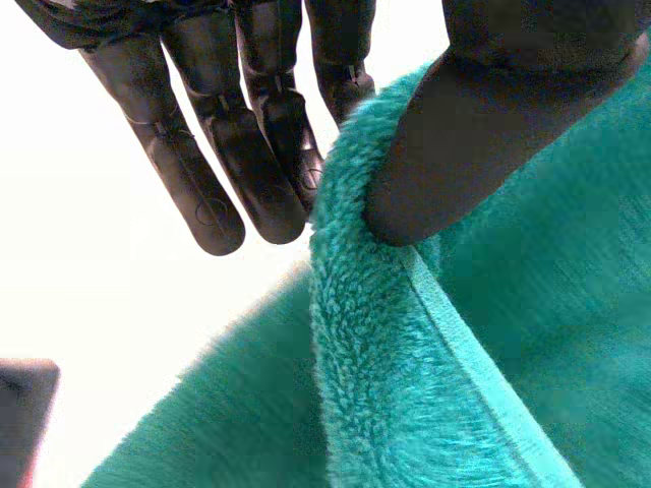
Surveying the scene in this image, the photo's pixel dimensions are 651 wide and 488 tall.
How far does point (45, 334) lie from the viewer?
21.38 inches

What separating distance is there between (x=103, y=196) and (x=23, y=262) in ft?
0.44

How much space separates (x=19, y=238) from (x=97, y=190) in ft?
0.38

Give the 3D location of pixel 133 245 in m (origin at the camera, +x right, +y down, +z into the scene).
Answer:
(-0.277, -0.003, 0.571)

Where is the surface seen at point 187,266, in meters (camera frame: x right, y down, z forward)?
(-0.209, 0.029, 0.600)

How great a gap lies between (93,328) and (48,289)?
79 millimetres

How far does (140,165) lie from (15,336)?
284 mm

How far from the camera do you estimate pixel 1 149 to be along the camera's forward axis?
51.1 cm

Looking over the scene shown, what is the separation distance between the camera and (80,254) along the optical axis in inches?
21.68

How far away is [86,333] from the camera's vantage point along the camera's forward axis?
0.56 metres

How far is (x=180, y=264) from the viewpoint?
1.956 ft

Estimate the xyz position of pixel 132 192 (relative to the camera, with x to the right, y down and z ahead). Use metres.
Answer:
(-0.275, -0.078, 0.565)

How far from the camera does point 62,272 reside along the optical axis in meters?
0.54

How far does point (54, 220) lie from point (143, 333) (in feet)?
0.65

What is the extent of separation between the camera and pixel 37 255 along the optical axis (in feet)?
1.75

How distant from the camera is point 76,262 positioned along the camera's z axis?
1.803ft

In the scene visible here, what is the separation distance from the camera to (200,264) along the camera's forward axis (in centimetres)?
60.6

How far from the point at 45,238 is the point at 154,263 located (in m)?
0.14
